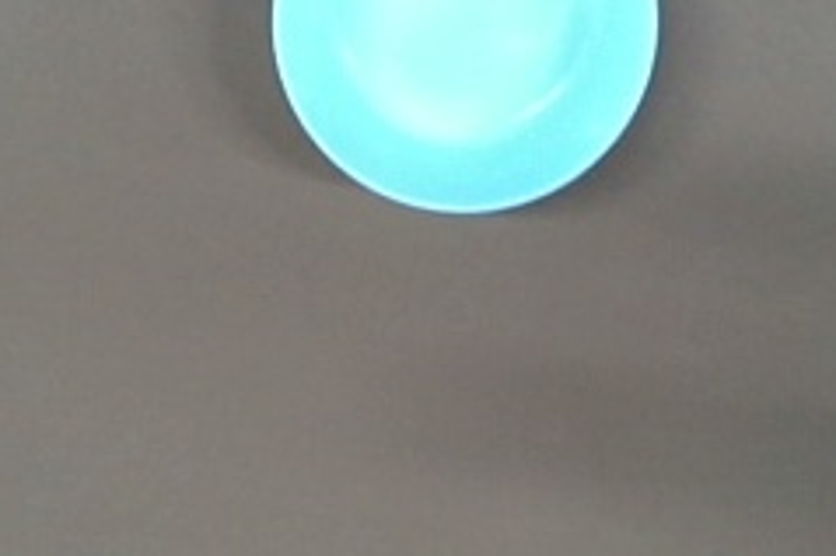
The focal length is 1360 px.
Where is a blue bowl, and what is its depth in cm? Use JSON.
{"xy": [459, 19], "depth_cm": 46.1}
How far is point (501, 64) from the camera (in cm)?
46.4
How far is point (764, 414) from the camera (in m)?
0.49
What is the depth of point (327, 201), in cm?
48.0
